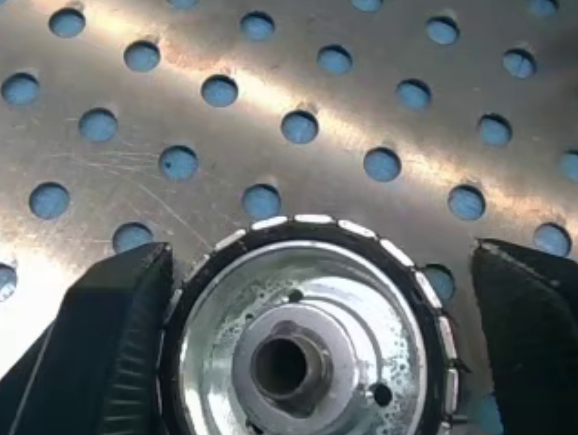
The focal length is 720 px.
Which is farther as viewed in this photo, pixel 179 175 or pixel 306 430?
pixel 179 175

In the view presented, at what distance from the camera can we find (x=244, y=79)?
13.0cm

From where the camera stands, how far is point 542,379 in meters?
0.09

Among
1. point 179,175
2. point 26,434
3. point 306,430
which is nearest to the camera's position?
point 26,434

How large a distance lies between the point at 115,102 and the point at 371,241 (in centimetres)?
5.5

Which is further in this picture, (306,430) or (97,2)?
(97,2)

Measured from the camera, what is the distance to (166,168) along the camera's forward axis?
0.402ft

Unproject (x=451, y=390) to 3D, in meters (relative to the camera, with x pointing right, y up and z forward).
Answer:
(0.020, -0.021, 0.090)

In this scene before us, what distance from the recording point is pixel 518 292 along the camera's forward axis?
0.319 feet

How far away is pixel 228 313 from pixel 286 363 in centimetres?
1.1

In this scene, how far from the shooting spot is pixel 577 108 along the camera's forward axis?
135 millimetres

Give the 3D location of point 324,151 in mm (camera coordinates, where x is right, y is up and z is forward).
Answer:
(6, 12, 126)

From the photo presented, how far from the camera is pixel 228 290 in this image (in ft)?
0.32

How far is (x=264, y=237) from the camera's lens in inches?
3.92

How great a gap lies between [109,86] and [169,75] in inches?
0.44

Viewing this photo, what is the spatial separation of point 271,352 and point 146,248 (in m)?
0.03

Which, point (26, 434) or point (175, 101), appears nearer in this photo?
point (26, 434)

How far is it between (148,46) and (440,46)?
2.19 inches

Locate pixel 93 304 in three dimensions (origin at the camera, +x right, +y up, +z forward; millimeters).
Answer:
(-23, -10, 84)

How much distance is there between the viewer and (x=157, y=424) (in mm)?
94

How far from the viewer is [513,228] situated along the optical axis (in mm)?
124

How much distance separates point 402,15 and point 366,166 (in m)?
0.03

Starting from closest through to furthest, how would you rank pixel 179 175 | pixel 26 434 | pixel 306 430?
pixel 26 434, pixel 306 430, pixel 179 175
